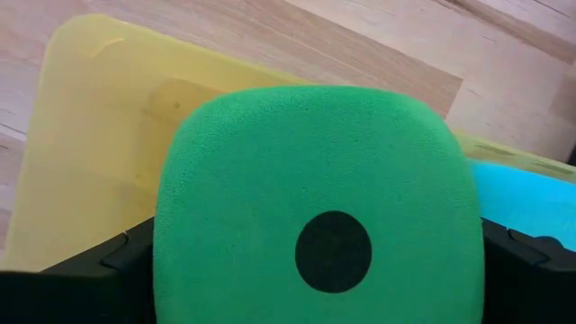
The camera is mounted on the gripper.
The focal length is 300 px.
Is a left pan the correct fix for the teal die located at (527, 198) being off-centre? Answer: no
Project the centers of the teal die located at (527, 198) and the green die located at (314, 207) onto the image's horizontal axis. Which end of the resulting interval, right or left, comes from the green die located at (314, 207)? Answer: left
